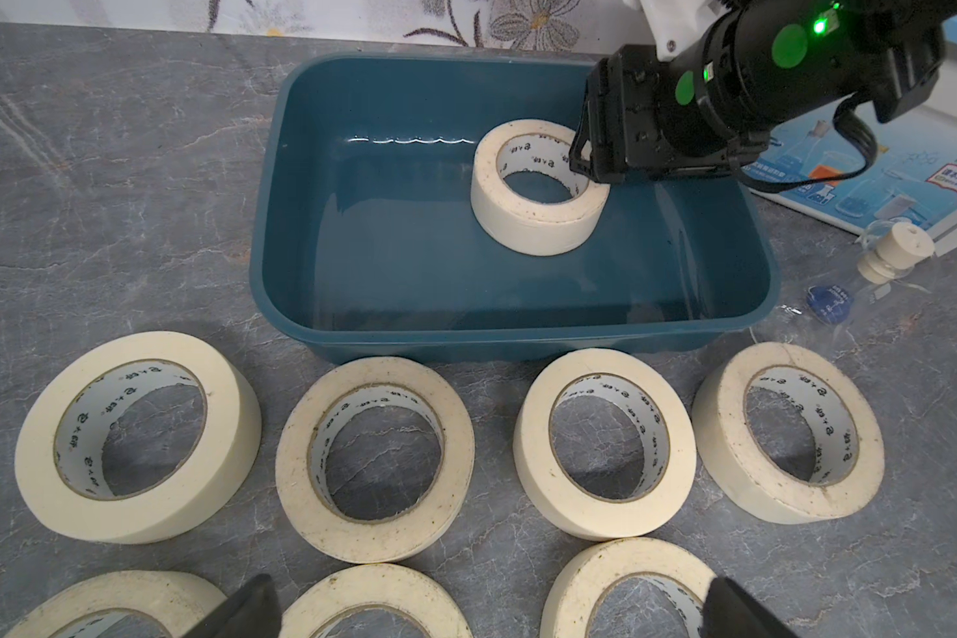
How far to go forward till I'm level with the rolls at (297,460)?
About 13.7 centimetres along the axis.

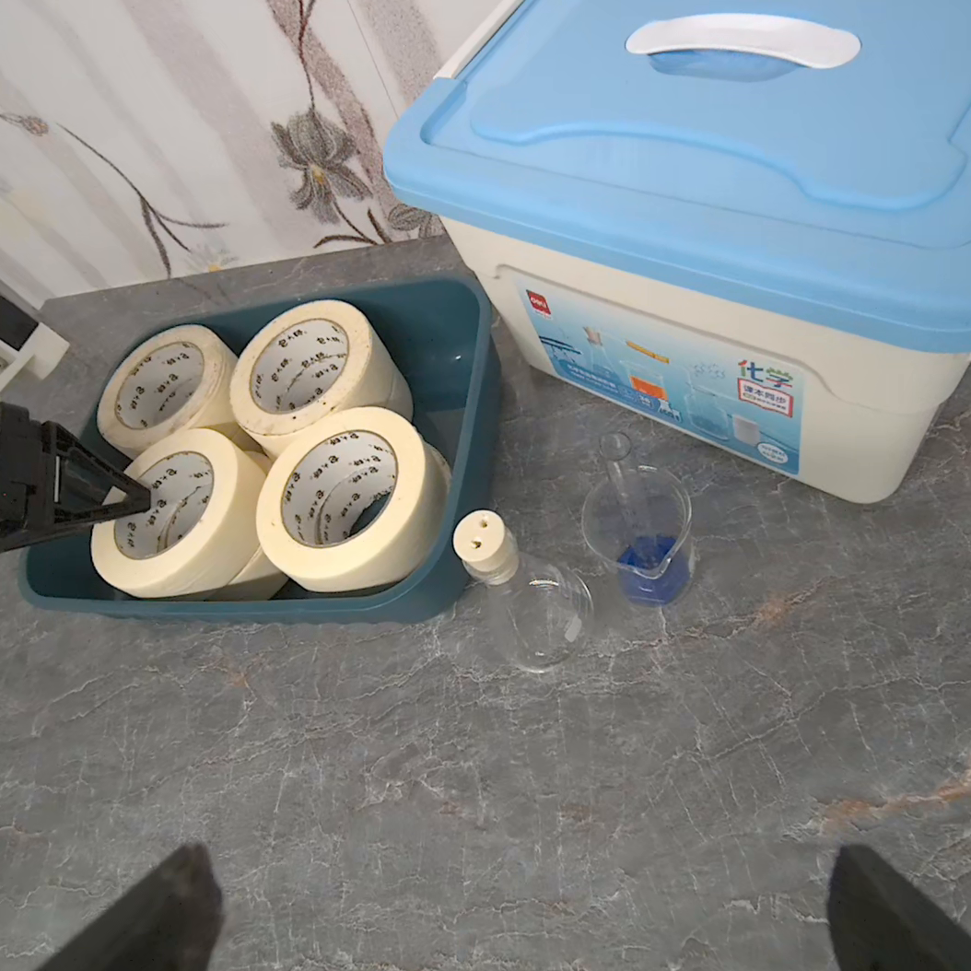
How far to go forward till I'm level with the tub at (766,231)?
About 20.1 centimetres along the axis.

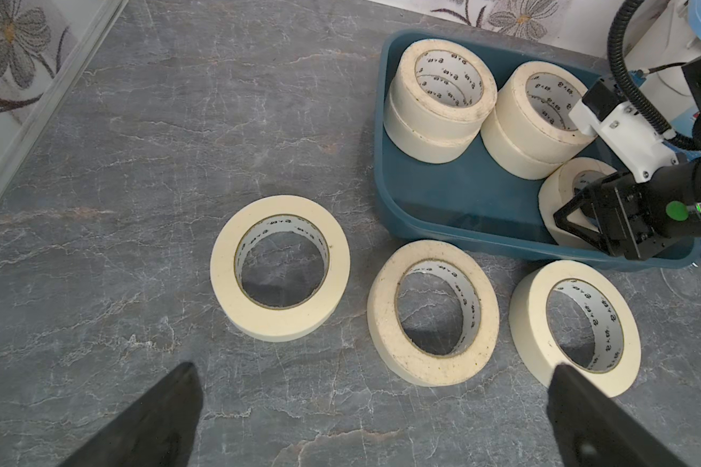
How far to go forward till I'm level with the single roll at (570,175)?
About 30.6 centimetres along the axis.

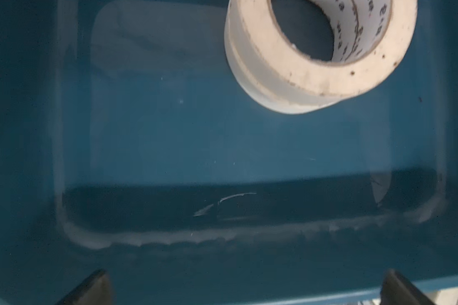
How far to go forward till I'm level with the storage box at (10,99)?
About 10.1 centimetres along the axis.

